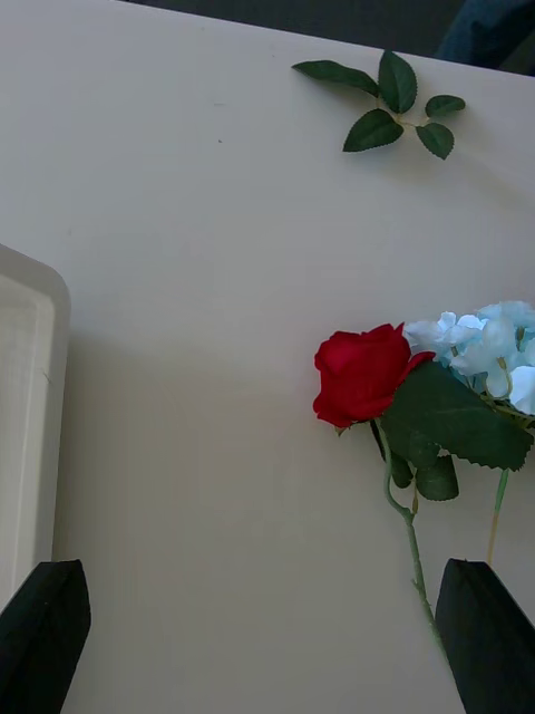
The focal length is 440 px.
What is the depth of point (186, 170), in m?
0.35
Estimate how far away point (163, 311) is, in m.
0.34
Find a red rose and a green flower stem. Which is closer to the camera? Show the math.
Red rose: pixel (365, 375), depth ≈ 29.7 cm
Green flower stem: pixel (418, 581), depth ≈ 35.2 cm
Depths: 29.7 < 35.2
Answer: red rose
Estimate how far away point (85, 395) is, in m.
0.33
